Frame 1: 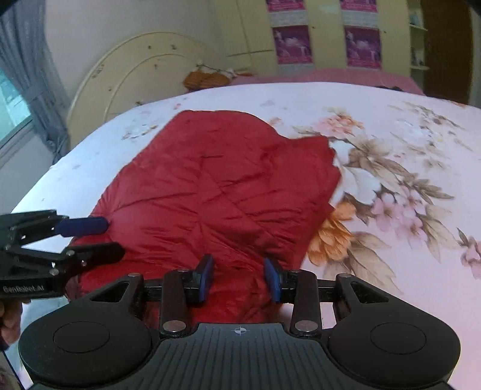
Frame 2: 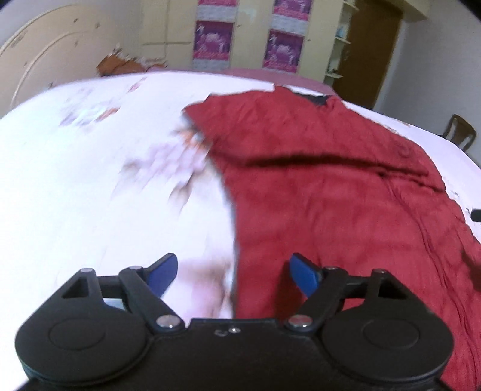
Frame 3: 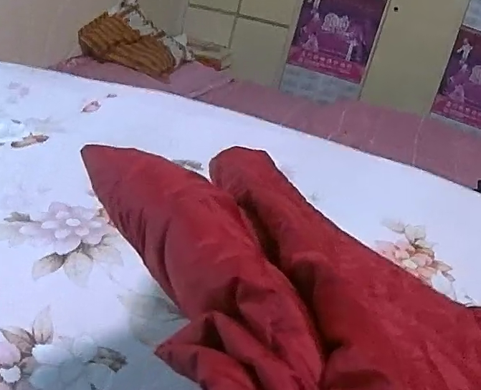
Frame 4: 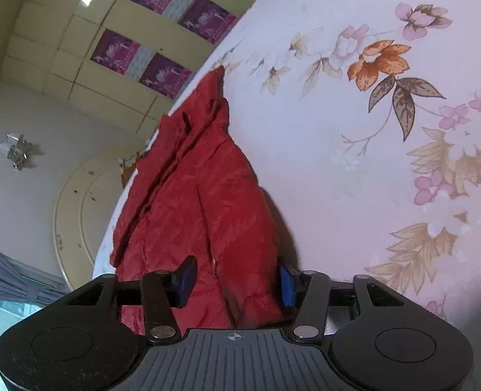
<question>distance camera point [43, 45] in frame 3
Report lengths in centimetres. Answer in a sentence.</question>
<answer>Point [43, 45] in frame 3 sits about 162.1 centimeters away.</answer>
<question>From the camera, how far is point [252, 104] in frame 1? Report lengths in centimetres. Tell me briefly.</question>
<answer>Close to 49.2 centimeters.</answer>
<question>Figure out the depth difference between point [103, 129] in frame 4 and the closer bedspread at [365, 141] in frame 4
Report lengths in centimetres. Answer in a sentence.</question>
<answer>Point [103, 129] in frame 4 is 215.3 centimeters farther back.</answer>
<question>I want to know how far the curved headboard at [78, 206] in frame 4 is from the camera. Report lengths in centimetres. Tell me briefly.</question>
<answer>156.4 centimeters.</answer>
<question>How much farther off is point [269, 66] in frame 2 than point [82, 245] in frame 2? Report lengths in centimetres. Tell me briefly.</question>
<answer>188.8 centimeters behind.</answer>
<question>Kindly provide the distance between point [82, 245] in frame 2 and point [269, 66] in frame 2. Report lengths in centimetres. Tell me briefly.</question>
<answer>About 247.6 centimeters apart.</answer>
